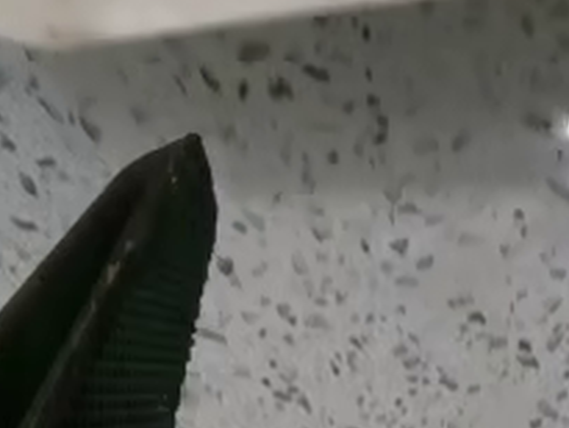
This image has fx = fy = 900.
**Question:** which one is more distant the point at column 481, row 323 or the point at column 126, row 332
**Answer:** point at column 481, row 323

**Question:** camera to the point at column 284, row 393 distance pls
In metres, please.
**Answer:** 0.17

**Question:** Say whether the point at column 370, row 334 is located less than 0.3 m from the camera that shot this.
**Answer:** yes

